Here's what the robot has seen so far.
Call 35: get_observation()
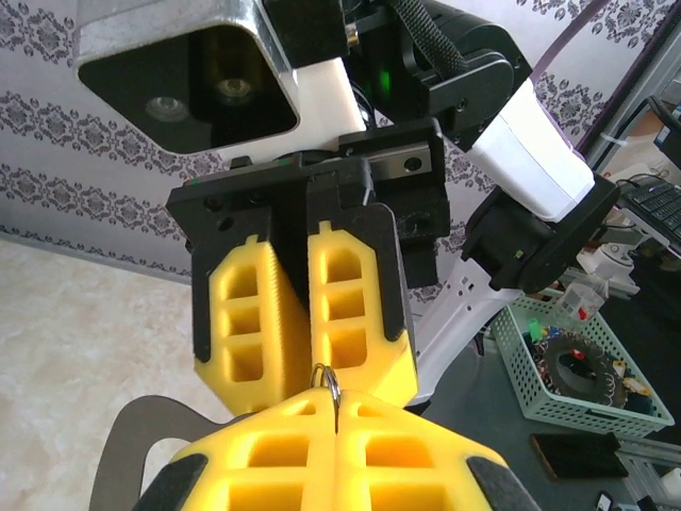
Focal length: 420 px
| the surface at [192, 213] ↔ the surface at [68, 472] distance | 19 inches |
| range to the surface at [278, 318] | 5 inches |
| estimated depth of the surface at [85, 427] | 20 inches |
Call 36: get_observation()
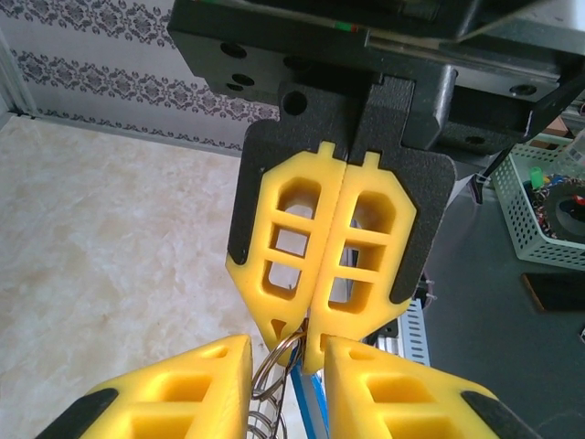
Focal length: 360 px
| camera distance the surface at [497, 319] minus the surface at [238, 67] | 20 inches |
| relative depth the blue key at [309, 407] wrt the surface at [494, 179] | -27 inches |
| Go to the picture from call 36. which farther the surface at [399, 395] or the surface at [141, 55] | the surface at [141, 55] |
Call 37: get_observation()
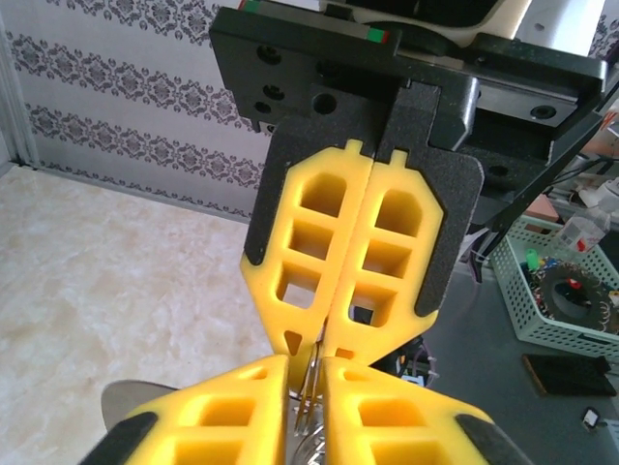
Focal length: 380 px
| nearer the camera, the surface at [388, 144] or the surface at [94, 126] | the surface at [388, 144] |
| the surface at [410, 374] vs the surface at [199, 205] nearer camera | the surface at [410, 374] |
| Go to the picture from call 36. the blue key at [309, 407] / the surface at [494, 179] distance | 33 inches |
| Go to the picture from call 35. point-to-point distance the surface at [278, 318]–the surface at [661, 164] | 38 inches |
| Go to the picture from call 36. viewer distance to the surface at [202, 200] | 27 inches |
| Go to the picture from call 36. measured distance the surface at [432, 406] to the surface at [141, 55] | 31 inches |
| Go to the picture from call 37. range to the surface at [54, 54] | 27 inches |
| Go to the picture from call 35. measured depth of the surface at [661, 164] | 32 inches |
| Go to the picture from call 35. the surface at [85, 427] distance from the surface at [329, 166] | 22 inches |
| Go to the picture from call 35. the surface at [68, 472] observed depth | 19 inches |
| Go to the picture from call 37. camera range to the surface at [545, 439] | 24 inches |
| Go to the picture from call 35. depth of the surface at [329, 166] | 5 inches |
